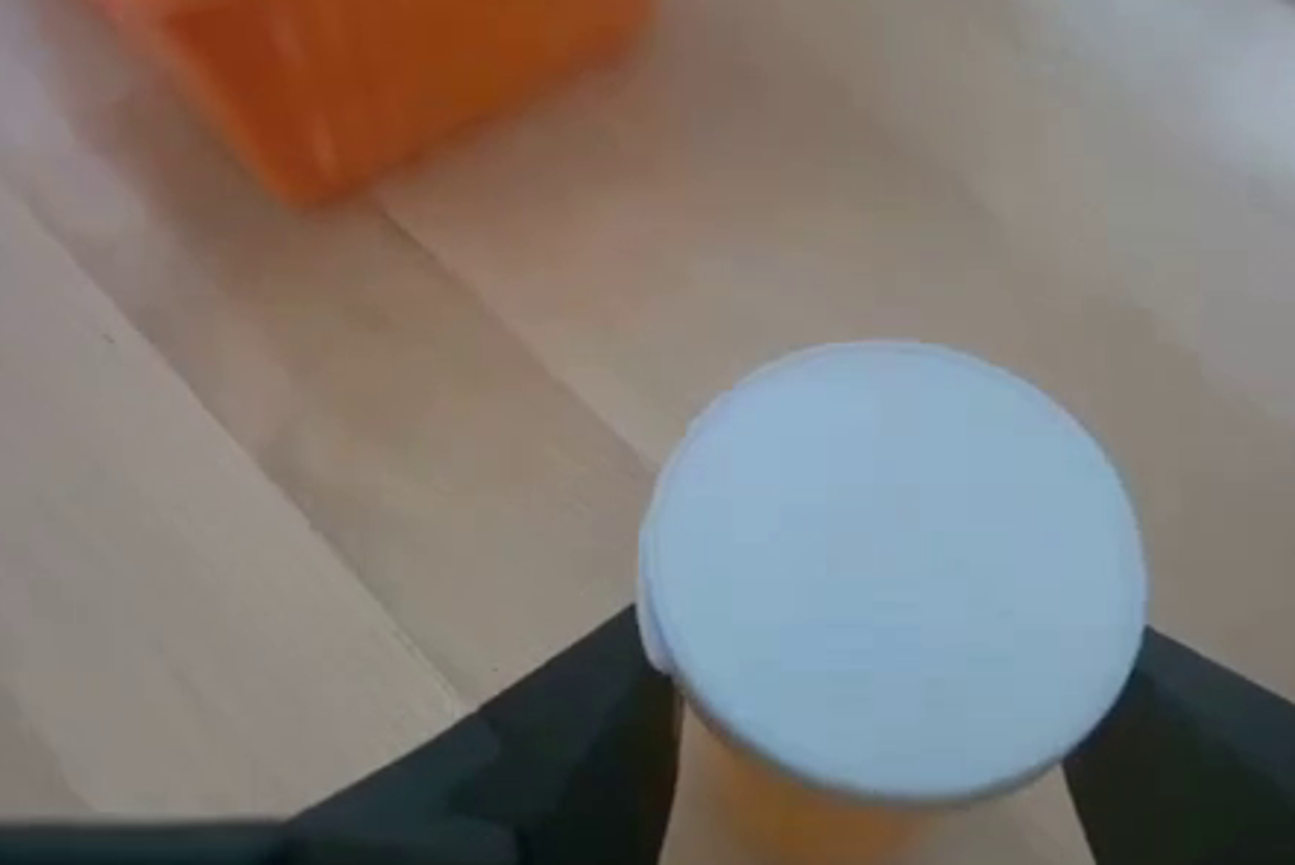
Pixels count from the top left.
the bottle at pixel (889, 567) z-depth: 8.9 centimetres
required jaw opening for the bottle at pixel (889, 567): 4.7 centimetres
